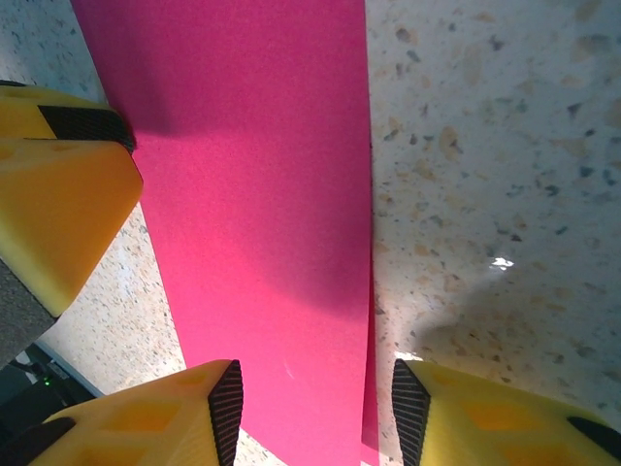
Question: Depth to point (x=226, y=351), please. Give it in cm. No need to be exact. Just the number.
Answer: 16

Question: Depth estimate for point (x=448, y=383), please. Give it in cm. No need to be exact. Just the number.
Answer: 7

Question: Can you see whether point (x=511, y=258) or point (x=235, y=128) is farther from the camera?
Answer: point (x=235, y=128)

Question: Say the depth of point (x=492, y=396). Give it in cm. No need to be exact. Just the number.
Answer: 7

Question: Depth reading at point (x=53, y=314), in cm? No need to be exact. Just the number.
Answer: 8

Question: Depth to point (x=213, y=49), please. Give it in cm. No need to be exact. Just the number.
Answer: 9

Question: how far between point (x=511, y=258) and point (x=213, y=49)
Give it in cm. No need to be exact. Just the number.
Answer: 8

